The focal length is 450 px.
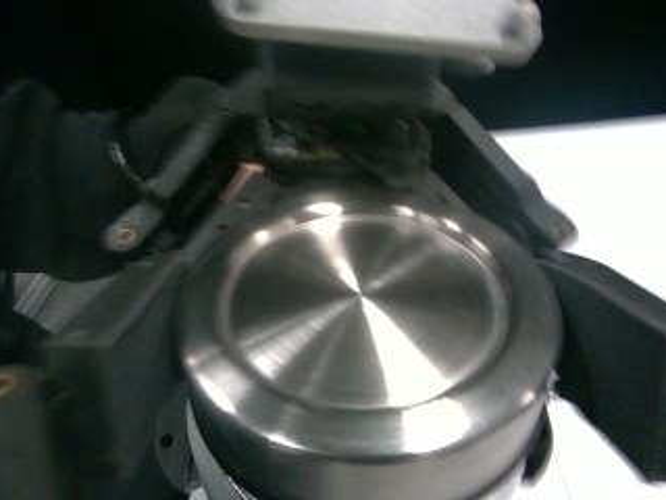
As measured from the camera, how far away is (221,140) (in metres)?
0.134

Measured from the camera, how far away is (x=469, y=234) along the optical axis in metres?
0.086

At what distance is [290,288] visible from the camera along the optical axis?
80mm

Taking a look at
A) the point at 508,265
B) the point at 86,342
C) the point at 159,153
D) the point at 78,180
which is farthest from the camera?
the point at 78,180

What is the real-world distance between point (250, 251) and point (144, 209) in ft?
0.182

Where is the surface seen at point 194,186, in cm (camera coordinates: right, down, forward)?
(-4.0, -1.8, 12.9)

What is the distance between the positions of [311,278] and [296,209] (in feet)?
0.055

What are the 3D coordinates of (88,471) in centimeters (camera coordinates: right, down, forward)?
(-3.5, 3.2, 6.3)

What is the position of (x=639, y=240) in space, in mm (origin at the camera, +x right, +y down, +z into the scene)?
(243, -7, 364)

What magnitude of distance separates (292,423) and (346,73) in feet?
0.260

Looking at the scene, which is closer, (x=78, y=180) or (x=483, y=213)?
(x=483, y=213)

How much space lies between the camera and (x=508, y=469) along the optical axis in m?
0.071

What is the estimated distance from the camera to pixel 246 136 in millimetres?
140

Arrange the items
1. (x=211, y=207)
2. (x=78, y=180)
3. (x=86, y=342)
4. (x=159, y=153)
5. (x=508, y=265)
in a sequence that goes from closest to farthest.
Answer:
(x=86, y=342) < (x=508, y=265) < (x=211, y=207) < (x=159, y=153) < (x=78, y=180)

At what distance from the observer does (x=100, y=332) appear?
64 mm

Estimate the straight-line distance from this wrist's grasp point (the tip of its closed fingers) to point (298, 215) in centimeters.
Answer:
2.9

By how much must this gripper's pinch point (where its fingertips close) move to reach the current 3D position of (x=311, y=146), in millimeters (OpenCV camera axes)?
(-12, -36, 16)

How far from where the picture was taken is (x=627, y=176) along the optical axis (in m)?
0.422

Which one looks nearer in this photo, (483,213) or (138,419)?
(138,419)

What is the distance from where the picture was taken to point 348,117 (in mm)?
120

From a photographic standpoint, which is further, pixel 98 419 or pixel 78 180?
pixel 78 180

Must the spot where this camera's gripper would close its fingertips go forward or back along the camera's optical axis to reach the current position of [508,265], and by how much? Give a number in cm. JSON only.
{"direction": "back", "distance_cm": 3.1}

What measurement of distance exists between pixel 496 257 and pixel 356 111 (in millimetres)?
55

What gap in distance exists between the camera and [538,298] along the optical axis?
7.7 cm

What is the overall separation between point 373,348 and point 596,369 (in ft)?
0.127

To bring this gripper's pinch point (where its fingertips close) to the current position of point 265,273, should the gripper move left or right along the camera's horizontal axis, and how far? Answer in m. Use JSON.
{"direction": "left", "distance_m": 0.018}
